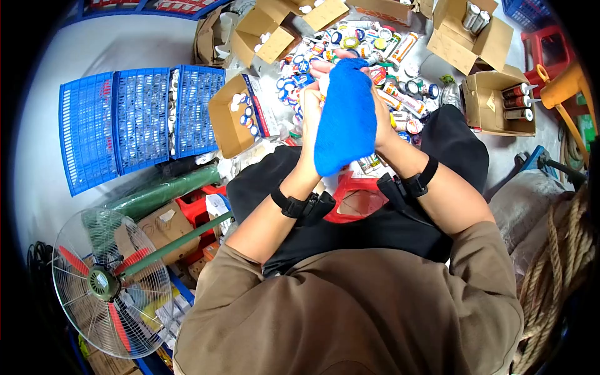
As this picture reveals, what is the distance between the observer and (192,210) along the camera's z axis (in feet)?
4.10

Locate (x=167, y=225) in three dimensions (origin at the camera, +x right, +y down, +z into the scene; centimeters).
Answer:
(-93.8, 26.5, 99.1)

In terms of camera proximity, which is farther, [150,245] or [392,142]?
[150,245]

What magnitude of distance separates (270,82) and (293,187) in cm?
105.7

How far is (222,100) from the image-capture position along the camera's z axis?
1.18 m

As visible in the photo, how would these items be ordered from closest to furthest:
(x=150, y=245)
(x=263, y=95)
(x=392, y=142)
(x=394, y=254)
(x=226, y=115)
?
(x=392, y=142) < (x=394, y=254) < (x=150, y=245) < (x=263, y=95) < (x=226, y=115)

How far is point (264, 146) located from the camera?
1.22 metres

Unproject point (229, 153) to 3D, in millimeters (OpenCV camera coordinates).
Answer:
(-532, -211, 1188)

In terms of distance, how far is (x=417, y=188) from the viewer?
26.9cm

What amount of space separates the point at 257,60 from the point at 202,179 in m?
1.00

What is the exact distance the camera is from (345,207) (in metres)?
1.07

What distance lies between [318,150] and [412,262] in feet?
0.69

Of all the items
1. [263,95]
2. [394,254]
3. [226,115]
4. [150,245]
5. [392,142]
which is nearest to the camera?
[392,142]

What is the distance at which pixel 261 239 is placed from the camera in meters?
0.32

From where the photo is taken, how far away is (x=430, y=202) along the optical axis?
0.27m

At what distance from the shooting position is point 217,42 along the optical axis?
1.06 meters

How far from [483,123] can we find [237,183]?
45.08 inches

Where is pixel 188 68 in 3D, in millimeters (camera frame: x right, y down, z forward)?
(-835, -797, 941)

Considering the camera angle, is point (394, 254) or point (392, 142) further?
point (394, 254)

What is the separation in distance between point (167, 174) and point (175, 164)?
0.10m

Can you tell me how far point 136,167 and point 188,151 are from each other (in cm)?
42.2

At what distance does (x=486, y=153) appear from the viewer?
0.906 feet

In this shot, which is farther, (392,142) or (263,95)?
(263,95)
